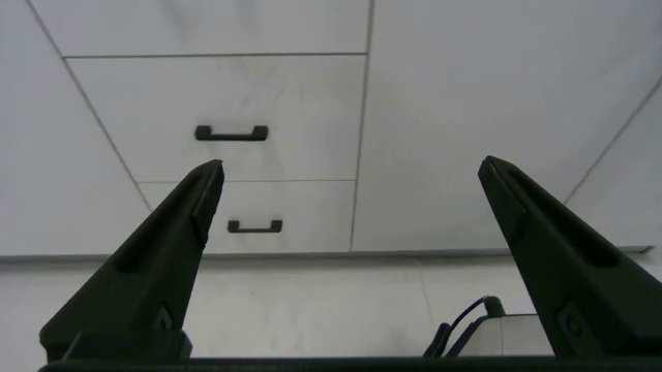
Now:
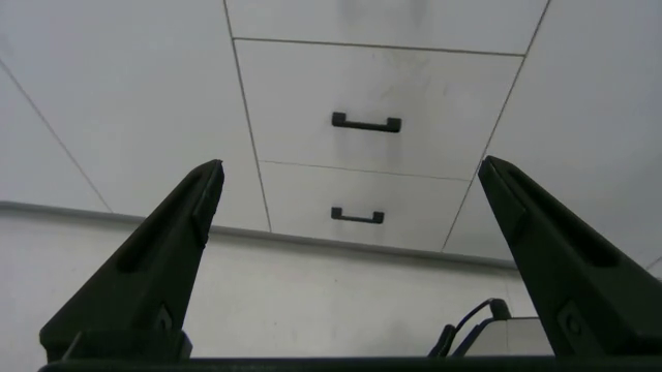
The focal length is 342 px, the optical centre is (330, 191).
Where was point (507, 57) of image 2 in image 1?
[350, 56]
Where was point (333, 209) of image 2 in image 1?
[230, 222]
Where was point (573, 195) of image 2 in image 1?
[456, 183]
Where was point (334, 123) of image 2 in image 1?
[199, 137]
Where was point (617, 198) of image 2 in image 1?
hidden
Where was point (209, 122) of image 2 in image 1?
[68, 147]
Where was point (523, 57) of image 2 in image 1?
[366, 55]
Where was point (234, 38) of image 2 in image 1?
[65, 57]
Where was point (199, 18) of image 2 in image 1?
[14, 36]
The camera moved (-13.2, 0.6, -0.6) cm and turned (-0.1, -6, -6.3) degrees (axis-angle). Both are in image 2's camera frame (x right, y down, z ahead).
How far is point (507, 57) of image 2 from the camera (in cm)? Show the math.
Same point in image 1: (350, 56)
Lens distortion: small
Corrected for the turn = (350, 56) rotated by (0.1, 6, 6.3) degrees = (401, 58)
Parallax in x = 401 - 507 = -106 px
Pixels from centre = 401 - 330 = 71 px
Depth = (focal length * move right - pixels from centre * move ahead) / parallax = (342 * (-13.2) - 71 * (-0.6)) / (-106) = (-4514.4 - (-42.6)) / (-106) = -4471.8 / (-106) = 42.2 cm
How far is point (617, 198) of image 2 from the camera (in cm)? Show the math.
Same point in image 1: hidden, so can't triangulate
Depth ≈ 57.7 cm
